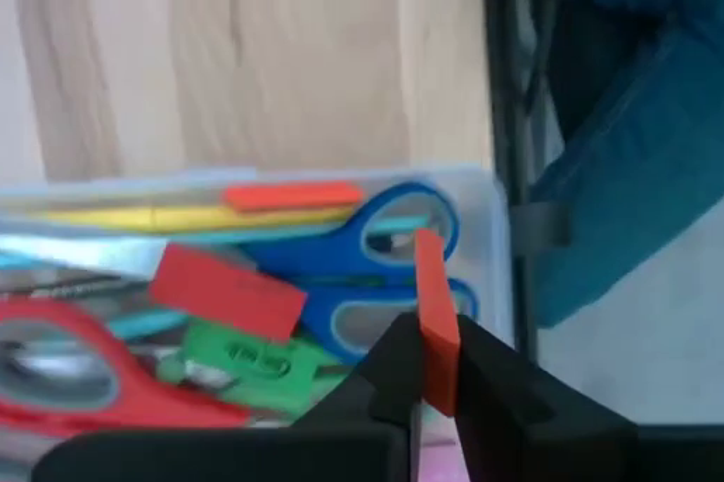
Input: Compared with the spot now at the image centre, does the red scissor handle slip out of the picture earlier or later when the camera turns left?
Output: later
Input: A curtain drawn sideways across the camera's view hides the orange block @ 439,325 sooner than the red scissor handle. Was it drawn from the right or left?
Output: right
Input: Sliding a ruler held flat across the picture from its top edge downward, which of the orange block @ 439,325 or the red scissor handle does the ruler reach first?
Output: the orange block
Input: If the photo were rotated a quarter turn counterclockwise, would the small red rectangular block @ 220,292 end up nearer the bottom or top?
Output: bottom
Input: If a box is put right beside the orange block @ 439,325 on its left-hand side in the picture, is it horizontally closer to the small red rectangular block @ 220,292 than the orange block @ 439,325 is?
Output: yes
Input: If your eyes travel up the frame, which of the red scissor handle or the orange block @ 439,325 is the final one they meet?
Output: the orange block
